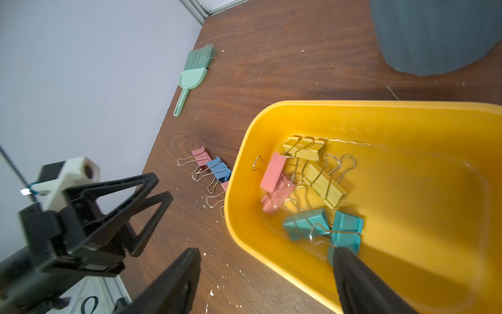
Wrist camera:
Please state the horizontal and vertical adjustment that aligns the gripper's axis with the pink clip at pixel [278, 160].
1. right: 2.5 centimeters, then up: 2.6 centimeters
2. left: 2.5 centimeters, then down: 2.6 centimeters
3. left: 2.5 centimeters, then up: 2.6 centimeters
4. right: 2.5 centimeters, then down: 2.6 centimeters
4
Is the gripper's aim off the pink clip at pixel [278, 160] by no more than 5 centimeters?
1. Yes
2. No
1
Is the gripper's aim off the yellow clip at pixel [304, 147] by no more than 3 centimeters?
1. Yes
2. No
2
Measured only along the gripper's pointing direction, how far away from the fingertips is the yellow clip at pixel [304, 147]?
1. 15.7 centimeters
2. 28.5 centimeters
1
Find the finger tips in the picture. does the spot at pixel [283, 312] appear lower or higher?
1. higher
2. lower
2
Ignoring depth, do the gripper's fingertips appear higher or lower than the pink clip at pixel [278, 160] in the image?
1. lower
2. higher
1
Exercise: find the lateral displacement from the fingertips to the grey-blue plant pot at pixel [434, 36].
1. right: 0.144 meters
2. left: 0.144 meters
1
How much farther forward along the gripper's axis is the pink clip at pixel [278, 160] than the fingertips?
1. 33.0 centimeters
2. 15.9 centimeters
2
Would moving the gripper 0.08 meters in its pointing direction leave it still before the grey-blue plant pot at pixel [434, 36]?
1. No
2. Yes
2
